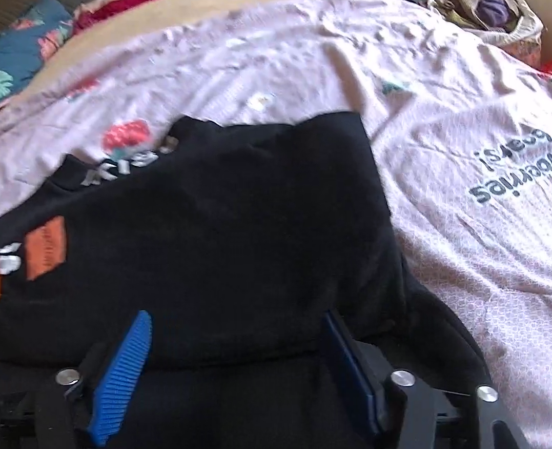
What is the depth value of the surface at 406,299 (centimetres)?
14.1 cm.
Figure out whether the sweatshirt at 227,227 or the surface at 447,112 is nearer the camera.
The sweatshirt at 227,227.
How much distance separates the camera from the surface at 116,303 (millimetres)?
167 mm.
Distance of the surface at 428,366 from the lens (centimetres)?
12.4 cm.
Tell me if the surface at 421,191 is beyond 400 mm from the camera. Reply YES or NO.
NO.
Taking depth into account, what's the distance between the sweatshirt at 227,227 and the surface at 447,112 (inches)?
8.9 in.
